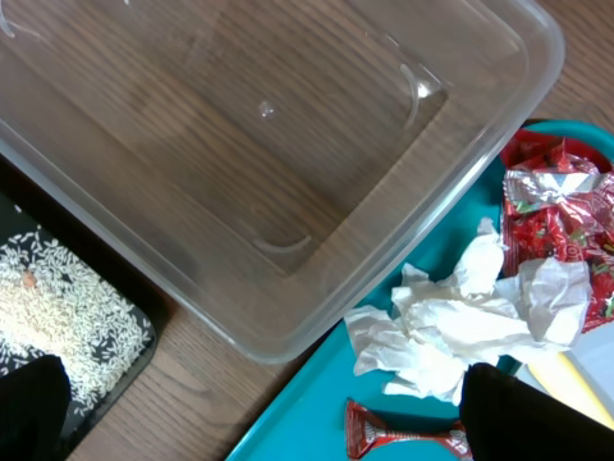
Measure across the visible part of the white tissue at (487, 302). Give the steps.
True span ~ 13.1 cm
Edge pixels: (354, 370), (567, 262)
Span in the image = sqrt((567 - 354)**2 + (370 - 262)**2) = 239 px
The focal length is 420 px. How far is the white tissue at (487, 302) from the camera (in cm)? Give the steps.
Distance = focal length * true span / span in the image = 420 * 13.1 / 239 = 23.0 cm
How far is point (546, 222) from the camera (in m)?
0.23
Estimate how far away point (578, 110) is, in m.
0.24
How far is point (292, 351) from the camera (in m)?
0.19
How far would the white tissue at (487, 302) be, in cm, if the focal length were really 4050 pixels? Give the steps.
Distance = focal length * true span / span in the image = 4050 * 13.1 / 239 = 222.0 cm
